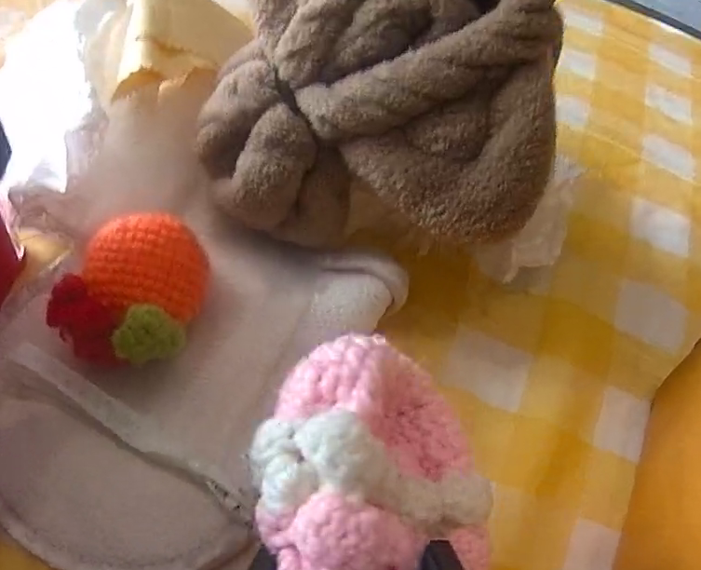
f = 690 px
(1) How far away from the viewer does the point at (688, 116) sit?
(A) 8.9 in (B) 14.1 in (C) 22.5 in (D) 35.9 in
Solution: (B) 14.1 in
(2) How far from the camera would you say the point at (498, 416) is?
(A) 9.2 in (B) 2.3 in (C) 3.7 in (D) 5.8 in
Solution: (A) 9.2 in
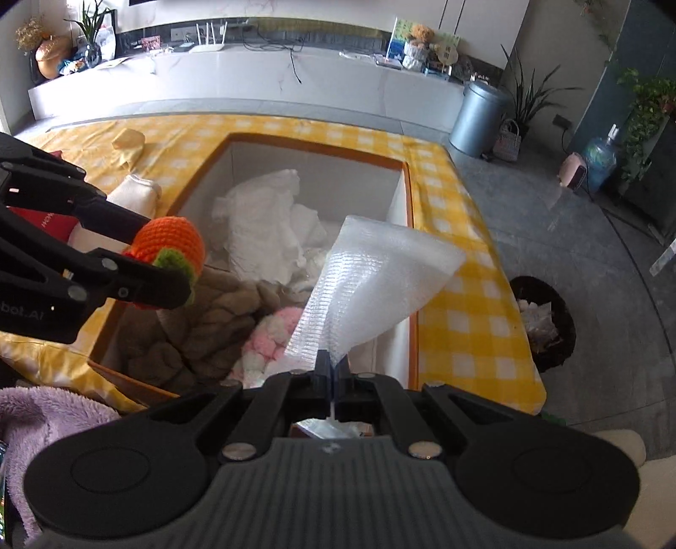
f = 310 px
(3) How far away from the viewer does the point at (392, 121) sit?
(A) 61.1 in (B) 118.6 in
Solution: (A) 61.1 in
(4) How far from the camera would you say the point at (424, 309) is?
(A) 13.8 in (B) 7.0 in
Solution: (A) 13.8 in
